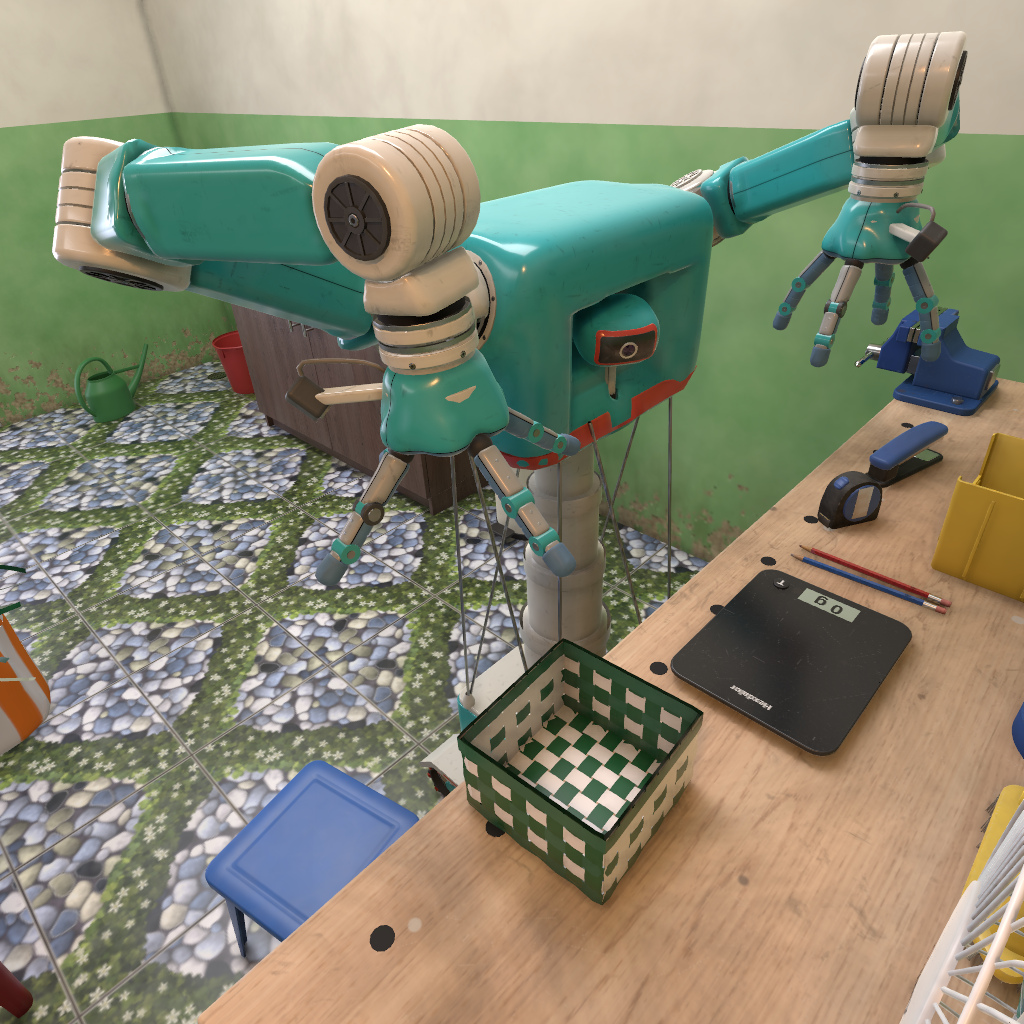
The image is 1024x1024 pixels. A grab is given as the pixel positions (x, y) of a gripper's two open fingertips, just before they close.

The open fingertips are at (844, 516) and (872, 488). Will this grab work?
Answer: Yes

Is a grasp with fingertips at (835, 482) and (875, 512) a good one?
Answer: Yes

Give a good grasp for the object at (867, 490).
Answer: [[816, 487], [889, 505]]

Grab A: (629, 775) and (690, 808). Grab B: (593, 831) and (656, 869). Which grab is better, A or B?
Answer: A

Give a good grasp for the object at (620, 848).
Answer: [[632, 777], [684, 809]]

